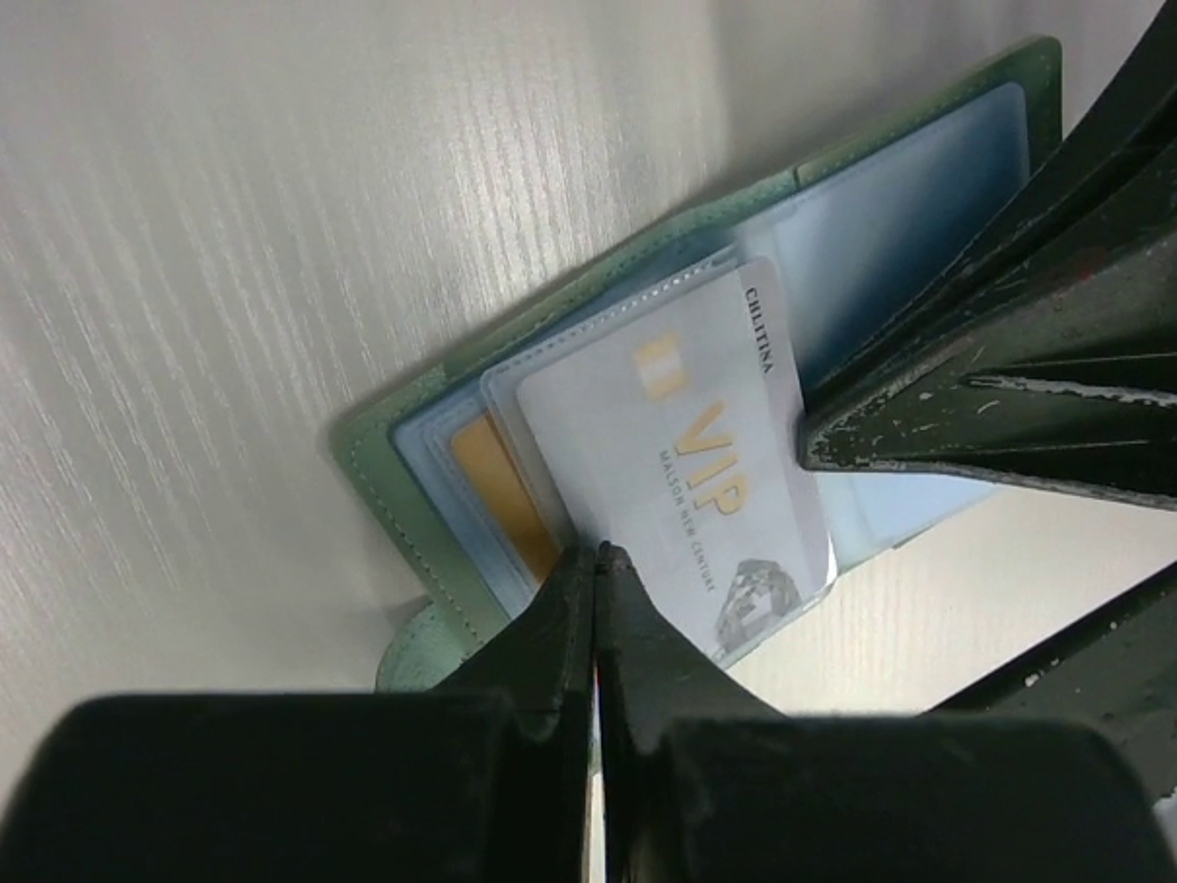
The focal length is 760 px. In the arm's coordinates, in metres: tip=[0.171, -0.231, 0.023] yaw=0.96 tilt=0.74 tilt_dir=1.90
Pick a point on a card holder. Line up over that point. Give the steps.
Card holder: pixel (380, 471)
Going straight down, the gripper lands at: (569, 544)
Error right in the picture: about -0.037 m
Error up in the picture: about 0.022 m
Picture right, in the arm's axes = (cos(yaw), sin(yaw)) = (cos(0.96), sin(0.96)) = (0.574, 0.819)
Picture up, in the arm's axes = (-sin(yaw), cos(yaw)) = (-0.819, 0.574)
Move = error right * picture right + error up * picture up = -0.037 * (0.574, 0.819) + 0.022 * (-0.819, 0.574) = (-0.039, -0.018) m
New position = tip + move = (0.171, -0.231) + (-0.039, -0.018) = (0.132, -0.249) m
Distance to move = sqrt((-0.039)^2 + (-0.018)^2) = 0.043 m
Lined up before the move (within 0.02 m)? 0.043 >= 0.02, so no
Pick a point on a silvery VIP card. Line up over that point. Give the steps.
Silvery VIP card: pixel (662, 426)
Going straight down, the gripper lands at: (569, 544)
Error right in the picture: about 0.015 m
Error up in the picture: about 0.026 m
Picture right, in the arm's axes = (cos(yaw), sin(yaw)) = (cos(0.96), sin(0.96)) = (0.574, 0.819)
Picture up, in the arm's axes = (-sin(yaw), cos(yaw)) = (-0.819, 0.574)
Move = error right * picture right + error up * picture up = 0.015 * (0.574, 0.819) + 0.026 * (-0.819, 0.574) = (-0.013, 0.027) m
New position = tip + move = (0.171, -0.231) + (-0.013, 0.027) = (0.158, -0.204) m
Distance to move = sqrt((-0.013)^2 + 0.027^2) = 0.030 m
Lined up before the move (within 0.02 m)? 0.030 >= 0.02, so no
